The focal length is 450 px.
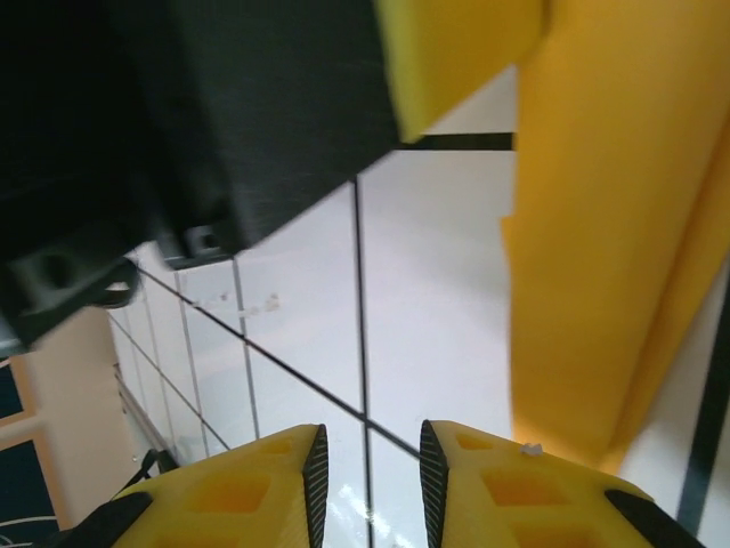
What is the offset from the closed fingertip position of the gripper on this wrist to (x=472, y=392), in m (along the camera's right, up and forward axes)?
(0.028, 0.003, 0.033)

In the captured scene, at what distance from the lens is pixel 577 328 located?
9.7 centimetres

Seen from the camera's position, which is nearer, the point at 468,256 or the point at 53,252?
the point at 53,252

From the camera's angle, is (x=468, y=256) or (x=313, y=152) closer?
(x=313, y=152)

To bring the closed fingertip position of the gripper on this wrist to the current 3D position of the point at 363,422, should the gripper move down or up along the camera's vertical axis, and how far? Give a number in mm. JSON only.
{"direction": "down", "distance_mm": 21}

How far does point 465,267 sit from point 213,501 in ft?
0.260

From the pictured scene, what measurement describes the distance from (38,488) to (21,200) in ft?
2.395

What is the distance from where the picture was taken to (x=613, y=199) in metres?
0.086

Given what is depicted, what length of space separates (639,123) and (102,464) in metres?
0.786

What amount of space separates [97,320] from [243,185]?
2.068 ft

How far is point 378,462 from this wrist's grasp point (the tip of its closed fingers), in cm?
8.5

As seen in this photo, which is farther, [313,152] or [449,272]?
[449,272]

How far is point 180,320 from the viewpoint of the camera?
12.96 inches

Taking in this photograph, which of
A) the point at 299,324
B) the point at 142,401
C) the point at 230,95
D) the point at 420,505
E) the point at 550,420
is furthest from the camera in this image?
the point at 142,401

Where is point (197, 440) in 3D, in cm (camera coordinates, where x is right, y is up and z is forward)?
(-13.8, -13.3, 37.0)

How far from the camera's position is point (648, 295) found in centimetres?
8.5

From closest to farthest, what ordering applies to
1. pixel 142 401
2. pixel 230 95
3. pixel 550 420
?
pixel 230 95 → pixel 550 420 → pixel 142 401

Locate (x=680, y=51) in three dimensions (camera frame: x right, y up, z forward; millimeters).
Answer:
(52, 37, 73)

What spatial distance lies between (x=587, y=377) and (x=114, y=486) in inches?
30.79

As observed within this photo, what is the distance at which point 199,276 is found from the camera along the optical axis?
0.903 feet

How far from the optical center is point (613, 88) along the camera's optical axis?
0.266 ft

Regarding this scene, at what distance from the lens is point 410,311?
5.43 inches

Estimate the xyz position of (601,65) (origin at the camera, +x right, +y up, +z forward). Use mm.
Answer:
(43, 39, 81)

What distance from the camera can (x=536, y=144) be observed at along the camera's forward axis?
9.5 cm

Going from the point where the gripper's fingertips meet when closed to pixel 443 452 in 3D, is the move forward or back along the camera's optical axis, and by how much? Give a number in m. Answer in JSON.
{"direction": "back", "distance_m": 0.019}

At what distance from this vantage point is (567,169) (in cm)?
9.1

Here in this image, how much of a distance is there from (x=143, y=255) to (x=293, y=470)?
348 millimetres
